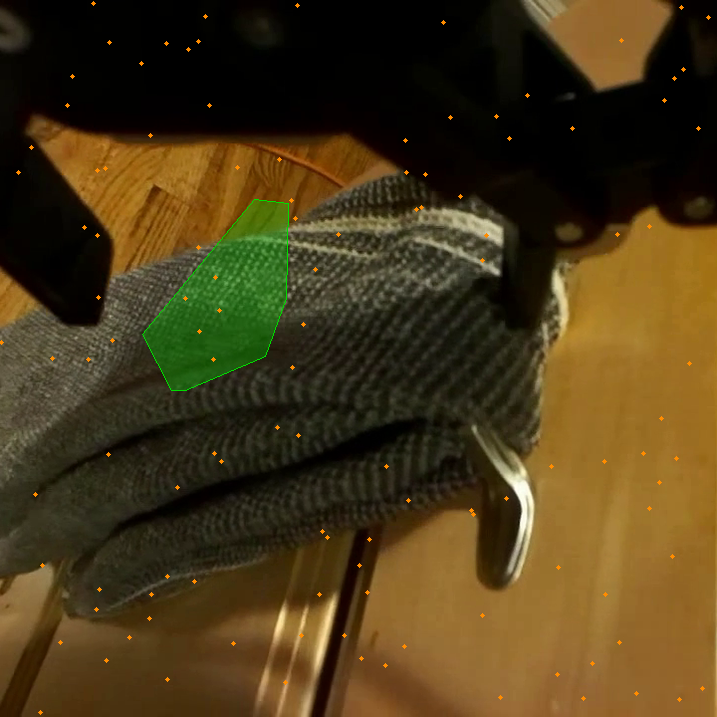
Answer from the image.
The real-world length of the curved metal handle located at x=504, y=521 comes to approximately 35 millimeters.
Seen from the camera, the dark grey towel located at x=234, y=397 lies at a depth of 202 millimeters.
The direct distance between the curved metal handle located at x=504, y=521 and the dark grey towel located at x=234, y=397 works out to 82 millimeters.
